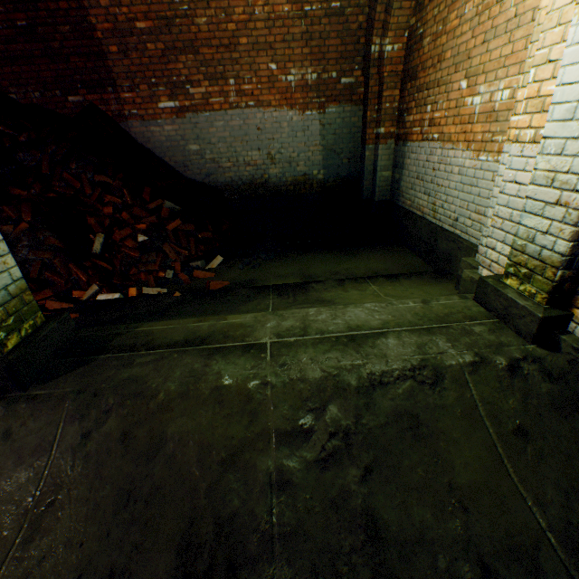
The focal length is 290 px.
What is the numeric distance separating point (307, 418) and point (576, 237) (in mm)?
1949

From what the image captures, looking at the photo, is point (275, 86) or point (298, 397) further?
point (275, 86)

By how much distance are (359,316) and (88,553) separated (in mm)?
2122

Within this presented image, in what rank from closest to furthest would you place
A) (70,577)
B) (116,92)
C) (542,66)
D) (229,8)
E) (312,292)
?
(70,577), (542,66), (312,292), (229,8), (116,92)

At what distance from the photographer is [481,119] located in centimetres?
313

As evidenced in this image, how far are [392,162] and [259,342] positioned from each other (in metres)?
4.88

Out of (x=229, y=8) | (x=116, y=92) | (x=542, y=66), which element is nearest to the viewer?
(x=542, y=66)

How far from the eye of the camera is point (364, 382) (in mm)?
1827

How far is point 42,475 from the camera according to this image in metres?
1.59

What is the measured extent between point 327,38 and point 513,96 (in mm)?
3747

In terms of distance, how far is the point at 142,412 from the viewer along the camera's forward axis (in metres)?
1.76

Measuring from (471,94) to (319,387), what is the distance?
144 inches

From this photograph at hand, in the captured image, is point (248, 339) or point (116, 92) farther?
point (116, 92)

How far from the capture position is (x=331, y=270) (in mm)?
4426

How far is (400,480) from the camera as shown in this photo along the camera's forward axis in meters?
1.52

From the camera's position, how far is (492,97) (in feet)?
9.71

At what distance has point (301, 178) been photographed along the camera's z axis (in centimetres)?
621

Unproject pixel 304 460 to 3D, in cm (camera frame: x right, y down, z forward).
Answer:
(8, 94, 159)

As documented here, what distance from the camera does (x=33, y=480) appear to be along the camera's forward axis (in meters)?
1.58

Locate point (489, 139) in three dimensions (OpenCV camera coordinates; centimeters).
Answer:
(211, -157, 304)

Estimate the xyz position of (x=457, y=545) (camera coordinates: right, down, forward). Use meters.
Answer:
(0.76, 1.16, 1.31)

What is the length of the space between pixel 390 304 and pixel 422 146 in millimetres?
3147

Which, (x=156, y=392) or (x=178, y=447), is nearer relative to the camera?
(x=178, y=447)
